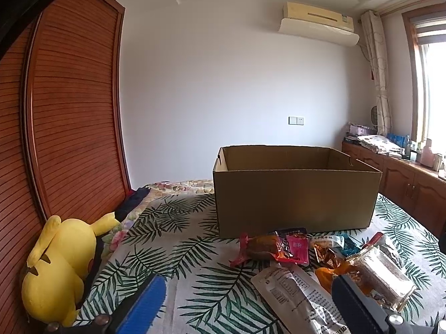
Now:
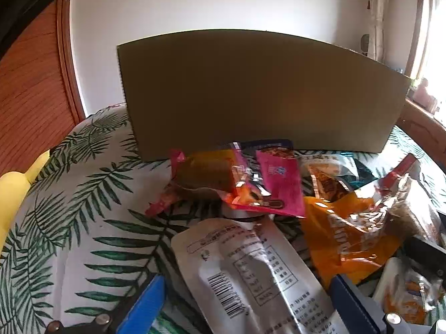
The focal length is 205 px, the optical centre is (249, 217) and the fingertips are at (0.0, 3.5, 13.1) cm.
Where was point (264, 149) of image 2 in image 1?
[290, 234]
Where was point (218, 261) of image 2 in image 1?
[273, 283]
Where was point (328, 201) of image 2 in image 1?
[323, 259]
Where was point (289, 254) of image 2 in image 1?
[305, 276]
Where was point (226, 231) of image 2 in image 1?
[275, 271]
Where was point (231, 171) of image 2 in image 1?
[275, 245]
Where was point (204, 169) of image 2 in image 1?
[262, 244]
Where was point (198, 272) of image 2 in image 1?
[265, 288]
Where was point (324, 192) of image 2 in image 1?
[321, 255]
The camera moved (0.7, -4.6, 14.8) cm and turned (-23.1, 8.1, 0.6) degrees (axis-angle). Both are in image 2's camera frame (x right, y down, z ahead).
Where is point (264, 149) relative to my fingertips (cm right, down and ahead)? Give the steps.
In image 1: (290, 234)
Lens distortion: small
With the camera's turn undone = (290, 234) rotated by (23.1, -8.1, -0.6) degrees = (261, 149)
Disparity in x = 261 - 264 = -3 px, too small to triangulate
Depth by eye: about 18.0 cm
Right of the camera: about 1.3 cm
Down from the camera: about -6.3 cm
From the fingertips = (right, down, depth) - fingertips = (1.3, -6.3, 18.0) - (0.0, 3.5, 13.1) = (1.3, -9.8, 4.9) cm
Would the fingertips close on that exact spot? no
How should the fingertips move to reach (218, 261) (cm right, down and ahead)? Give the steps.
In image 1: (273, 283)
Lens distortion: small
With the camera's turn undone = (273, 283) rotated by (23.1, -8.1, -0.6) degrees = (243, 198)
Disparity in y = 198 - 261 = -63 px
Pixels from centre = 198 - 217 = -19 px
Depth = (focal length * move down - pixels from centre * move ahead) / disparity = (205 * (-4.6) - (-19) * 14.8) / (-63) = (-943 - (-281.2)) / (-63) = -661.8 / (-63) = 10.5 cm
Right of the camera = (x - centre x) * depth / focal length = (218 - 249) * 10.5 / 205 = -1.6 cm
Down from the camera = (y - centre y) * depth / focal length = (261 - 217) * 10.5 / 205 = 2.3 cm
From the fingertips = (right, down, depth) - fingertips = (-1.6, 2.3, 10.5) - (0.0, 3.5, 13.1) = (-1.6, -1.2, -2.6) cm
Would the fingertips close on that exact spot? maybe
